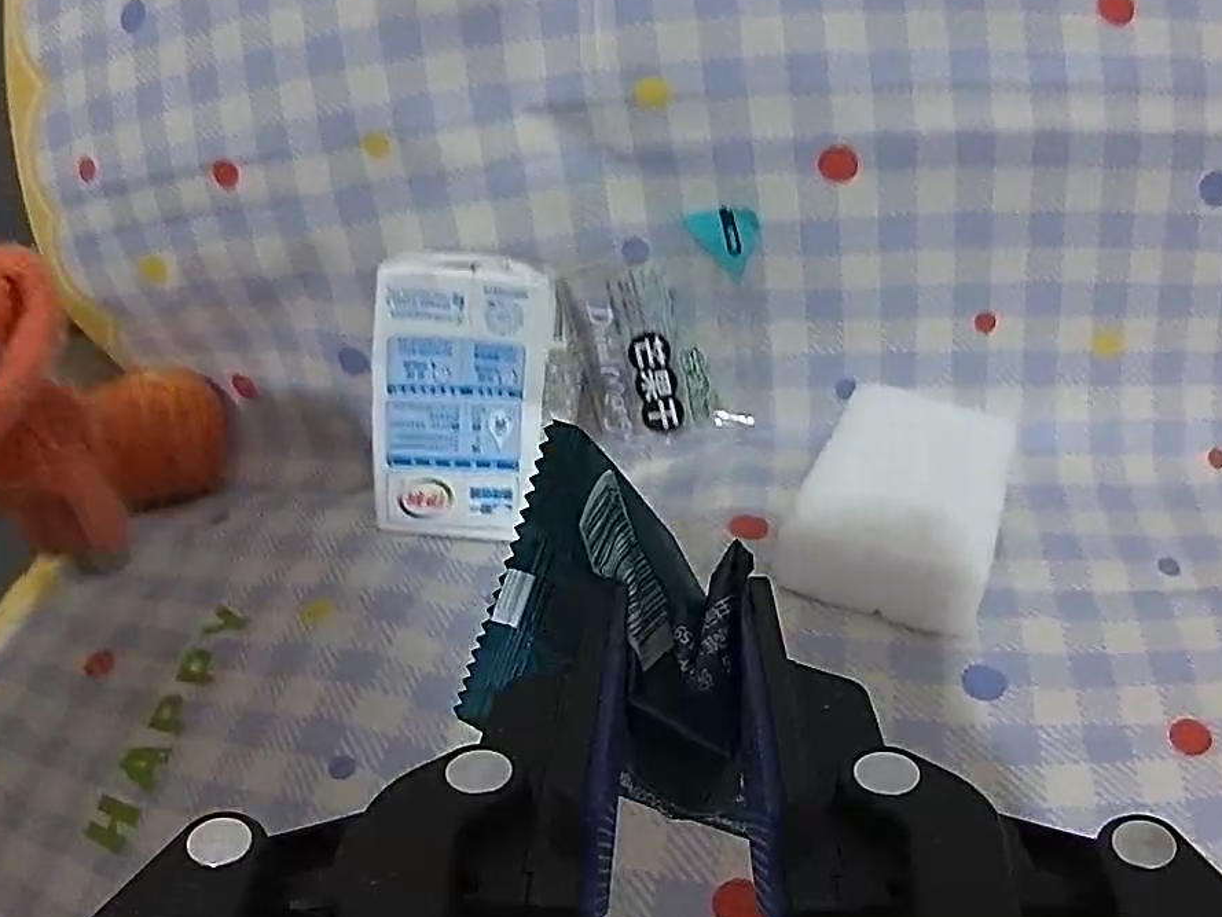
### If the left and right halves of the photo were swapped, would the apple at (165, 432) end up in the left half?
No.

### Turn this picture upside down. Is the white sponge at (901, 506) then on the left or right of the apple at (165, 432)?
Left.

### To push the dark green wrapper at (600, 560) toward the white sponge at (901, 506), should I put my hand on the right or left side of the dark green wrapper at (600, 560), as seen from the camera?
Left.

